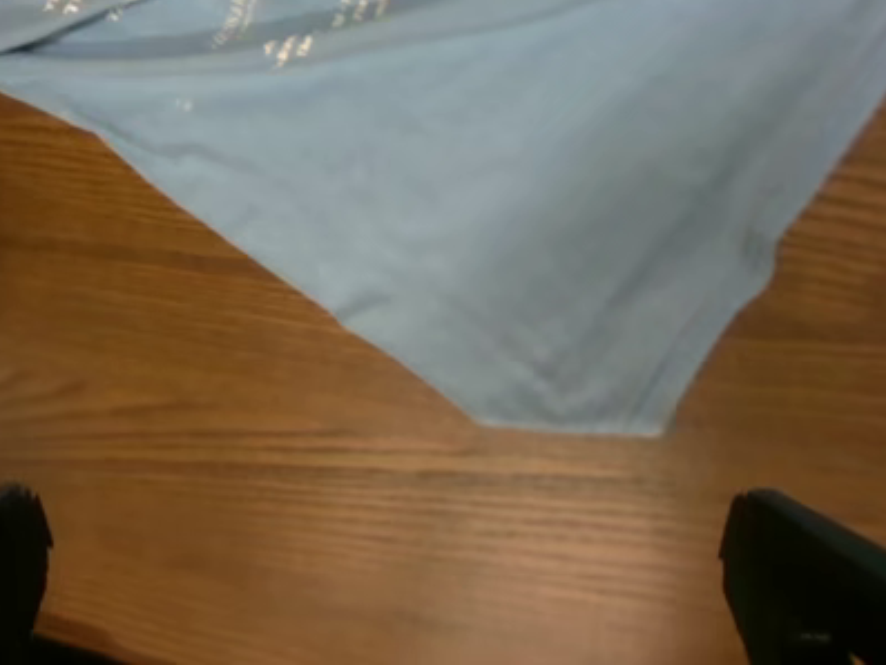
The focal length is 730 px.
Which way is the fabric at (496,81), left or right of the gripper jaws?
Right.
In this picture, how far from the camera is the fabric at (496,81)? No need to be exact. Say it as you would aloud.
Thirty-four centimetres.
